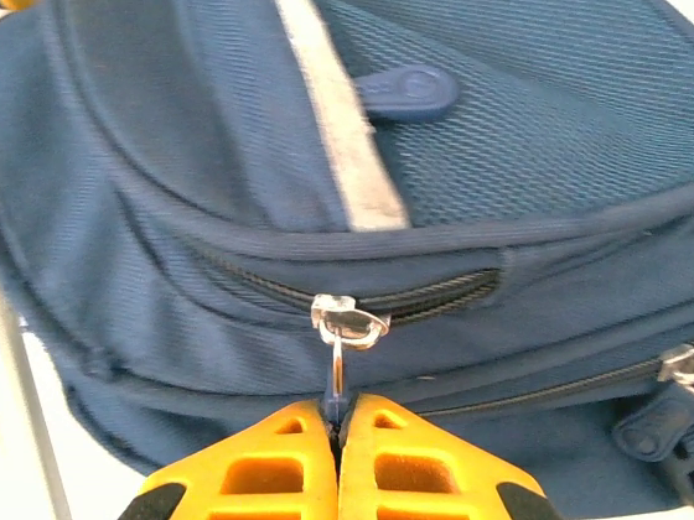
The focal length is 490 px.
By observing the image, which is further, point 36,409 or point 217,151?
point 36,409

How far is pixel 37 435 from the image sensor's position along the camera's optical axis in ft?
0.916

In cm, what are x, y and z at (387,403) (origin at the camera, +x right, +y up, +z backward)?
(0.7, -2.6, -8.8)

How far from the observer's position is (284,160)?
3.76 inches

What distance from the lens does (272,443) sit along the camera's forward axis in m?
0.074

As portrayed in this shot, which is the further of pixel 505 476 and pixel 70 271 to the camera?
pixel 70 271

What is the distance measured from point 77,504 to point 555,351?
26.9 centimetres

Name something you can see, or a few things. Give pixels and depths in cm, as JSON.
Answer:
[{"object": "zip", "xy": [430, 292], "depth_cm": 9.5}]

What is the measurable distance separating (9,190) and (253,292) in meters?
0.071

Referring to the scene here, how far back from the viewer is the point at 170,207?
3.54 inches

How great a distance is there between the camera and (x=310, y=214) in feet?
0.300

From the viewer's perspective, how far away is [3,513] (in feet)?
0.898

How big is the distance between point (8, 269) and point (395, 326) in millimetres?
91

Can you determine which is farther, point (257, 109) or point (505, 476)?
point (257, 109)

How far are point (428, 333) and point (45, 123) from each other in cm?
11.0

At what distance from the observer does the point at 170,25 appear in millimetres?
111

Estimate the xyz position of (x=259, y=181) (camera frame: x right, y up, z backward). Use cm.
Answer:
(-1.7, 1.6, -9.6)

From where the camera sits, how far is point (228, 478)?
2.63 inches
